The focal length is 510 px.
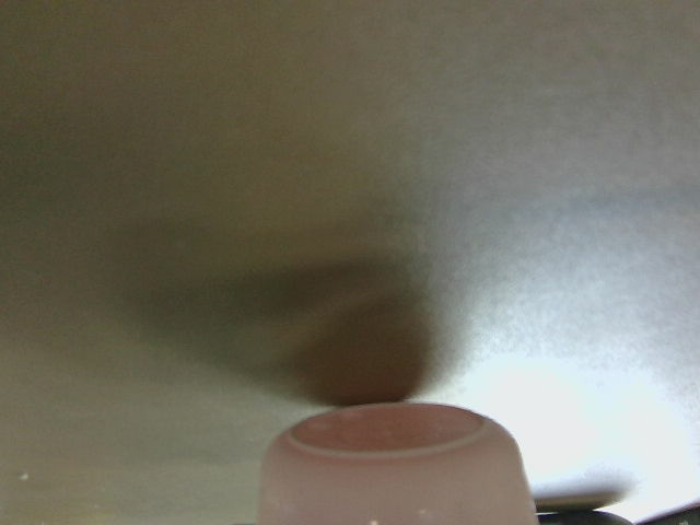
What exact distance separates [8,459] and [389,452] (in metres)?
0.131

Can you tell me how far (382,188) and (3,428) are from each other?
12.8 cm

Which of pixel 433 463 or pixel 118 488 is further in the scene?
pixel 118 488

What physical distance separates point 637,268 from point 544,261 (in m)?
0.018

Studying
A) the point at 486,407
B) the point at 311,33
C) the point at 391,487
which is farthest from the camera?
the point at 486,407

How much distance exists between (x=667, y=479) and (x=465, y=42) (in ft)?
1.082

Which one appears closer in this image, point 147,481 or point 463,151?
point 463,151

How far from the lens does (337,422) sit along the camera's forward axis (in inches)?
4.72

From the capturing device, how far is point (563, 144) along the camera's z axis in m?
0.062

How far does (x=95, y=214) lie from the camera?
0.217ft

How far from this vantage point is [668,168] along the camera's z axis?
67 mm

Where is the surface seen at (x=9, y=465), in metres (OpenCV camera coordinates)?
(-0.111, 0.066, 0.163)

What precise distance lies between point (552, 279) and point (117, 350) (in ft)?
0.273

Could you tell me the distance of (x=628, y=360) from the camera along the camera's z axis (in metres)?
0.124

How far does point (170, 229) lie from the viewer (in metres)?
0.069

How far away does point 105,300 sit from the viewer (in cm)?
8.4

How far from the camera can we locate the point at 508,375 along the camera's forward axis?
127 mm

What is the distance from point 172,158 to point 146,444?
0.124 meters

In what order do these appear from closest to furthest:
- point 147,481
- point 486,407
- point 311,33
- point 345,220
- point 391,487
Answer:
point 311,33 → point 345,220 → point 391,487 → point 486,407 → point 147,481

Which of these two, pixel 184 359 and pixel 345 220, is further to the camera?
pixel 184 359

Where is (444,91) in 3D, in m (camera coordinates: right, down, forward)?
(0.010, -0.018, 0.054)

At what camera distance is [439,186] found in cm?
6.6

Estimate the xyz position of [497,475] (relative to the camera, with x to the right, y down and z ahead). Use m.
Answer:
(0.029, 0.043, 0.102)
